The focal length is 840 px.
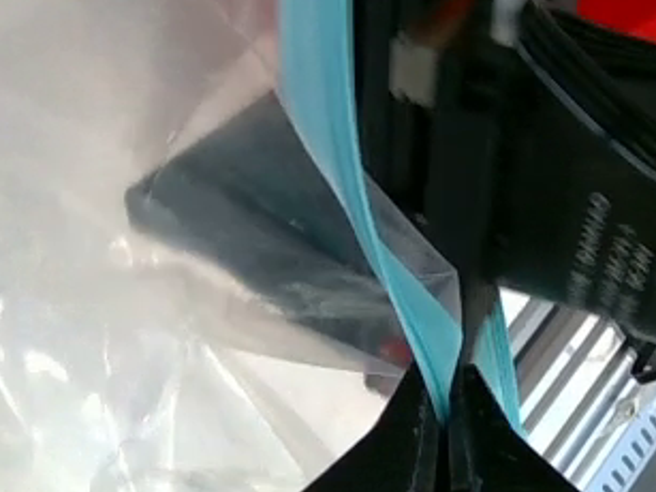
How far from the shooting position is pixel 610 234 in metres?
0.150

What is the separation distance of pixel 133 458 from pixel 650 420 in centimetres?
34.6

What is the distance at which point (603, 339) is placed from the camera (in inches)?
18.91

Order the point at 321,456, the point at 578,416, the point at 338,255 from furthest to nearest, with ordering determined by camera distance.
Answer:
the point at 578,416 → the point at 321,456 → the point at 338,255

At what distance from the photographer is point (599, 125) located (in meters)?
0.142

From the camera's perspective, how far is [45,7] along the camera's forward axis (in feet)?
0.988

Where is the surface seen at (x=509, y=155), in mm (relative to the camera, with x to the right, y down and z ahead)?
(34, -17, 151)

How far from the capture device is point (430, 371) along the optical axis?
0.420 feet

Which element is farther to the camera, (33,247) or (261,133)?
(33,247)

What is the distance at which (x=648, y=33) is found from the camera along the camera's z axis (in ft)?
1.116

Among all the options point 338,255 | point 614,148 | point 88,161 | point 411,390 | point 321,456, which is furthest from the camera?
point 321,456

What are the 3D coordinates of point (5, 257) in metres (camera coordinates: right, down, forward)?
(-0.107, 0.004, 0.300)

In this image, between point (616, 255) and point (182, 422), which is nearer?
point (616, 255)

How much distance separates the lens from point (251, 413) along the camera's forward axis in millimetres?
333

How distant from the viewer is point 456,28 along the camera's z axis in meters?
0.137

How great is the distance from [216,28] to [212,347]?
117mm

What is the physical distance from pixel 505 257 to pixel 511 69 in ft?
0.133

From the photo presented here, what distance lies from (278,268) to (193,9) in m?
0.146

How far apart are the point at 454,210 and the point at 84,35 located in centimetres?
19.8

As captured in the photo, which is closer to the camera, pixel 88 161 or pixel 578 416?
pixel 88 161

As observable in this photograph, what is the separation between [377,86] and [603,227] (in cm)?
5.0

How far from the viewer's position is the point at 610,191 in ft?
0.482

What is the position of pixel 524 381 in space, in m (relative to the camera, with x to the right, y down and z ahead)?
(0.110, 0.076, 0.455)
